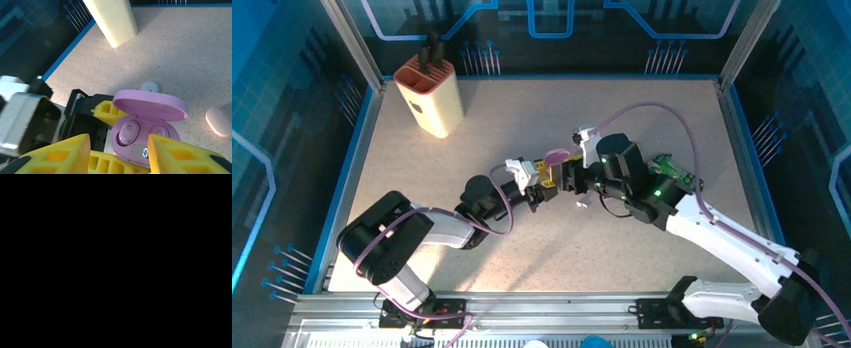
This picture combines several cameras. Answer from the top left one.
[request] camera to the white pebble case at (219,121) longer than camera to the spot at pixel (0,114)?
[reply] Yes.
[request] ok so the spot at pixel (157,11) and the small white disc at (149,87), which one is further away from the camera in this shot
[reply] spot at pixel (157,11)
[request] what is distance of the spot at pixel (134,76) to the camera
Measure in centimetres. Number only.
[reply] 43.9
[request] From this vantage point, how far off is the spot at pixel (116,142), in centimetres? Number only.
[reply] 12.3
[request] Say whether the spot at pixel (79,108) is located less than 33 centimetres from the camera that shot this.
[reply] Yes.
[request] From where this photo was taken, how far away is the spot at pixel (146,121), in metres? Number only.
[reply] 0.126
